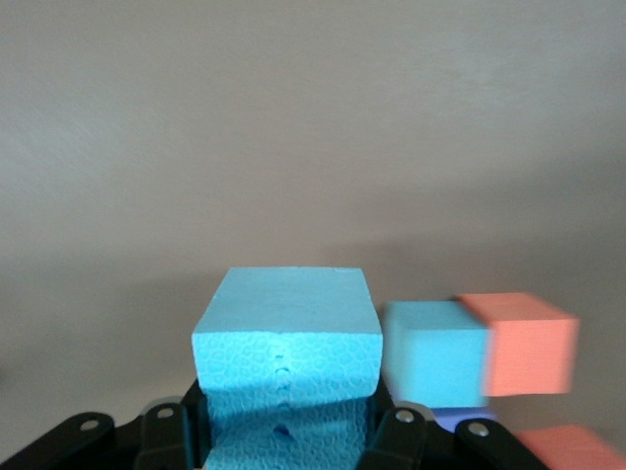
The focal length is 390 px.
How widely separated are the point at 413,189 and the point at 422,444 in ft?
0.772

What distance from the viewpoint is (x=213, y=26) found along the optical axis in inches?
11.10

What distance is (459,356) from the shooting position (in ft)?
0.905

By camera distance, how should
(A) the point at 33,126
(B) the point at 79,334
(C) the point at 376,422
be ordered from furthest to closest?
(B) the point at 79,334
(A) the point at 33,126
(C) the point at 376,422

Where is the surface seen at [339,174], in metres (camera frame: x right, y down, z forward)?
(0.021, -0.047, 0.306)

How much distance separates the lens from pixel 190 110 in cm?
29.1

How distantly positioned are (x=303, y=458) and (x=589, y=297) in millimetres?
326

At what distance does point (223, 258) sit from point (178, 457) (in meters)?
0.230

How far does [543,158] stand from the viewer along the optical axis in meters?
0.315

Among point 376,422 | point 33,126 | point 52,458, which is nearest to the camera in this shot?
point 52,458

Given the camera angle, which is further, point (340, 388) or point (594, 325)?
point (594, 325)

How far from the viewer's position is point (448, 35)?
0.293 meters

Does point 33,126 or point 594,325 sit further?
point 594,325

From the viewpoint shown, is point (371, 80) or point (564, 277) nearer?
point (371, 80)

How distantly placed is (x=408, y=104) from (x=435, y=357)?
0.188 metres

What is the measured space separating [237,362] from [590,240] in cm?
33.6

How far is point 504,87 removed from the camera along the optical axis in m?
0.303

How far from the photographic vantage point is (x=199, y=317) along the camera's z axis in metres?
0.319

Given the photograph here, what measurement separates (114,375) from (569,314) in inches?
15.55

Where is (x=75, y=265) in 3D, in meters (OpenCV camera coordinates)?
(-0.185, 0.024, 0.305)

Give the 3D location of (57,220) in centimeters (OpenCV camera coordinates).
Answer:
(-19.4, -1.1, 29.8)

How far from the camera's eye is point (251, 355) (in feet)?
0.395

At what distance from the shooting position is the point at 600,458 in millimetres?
316
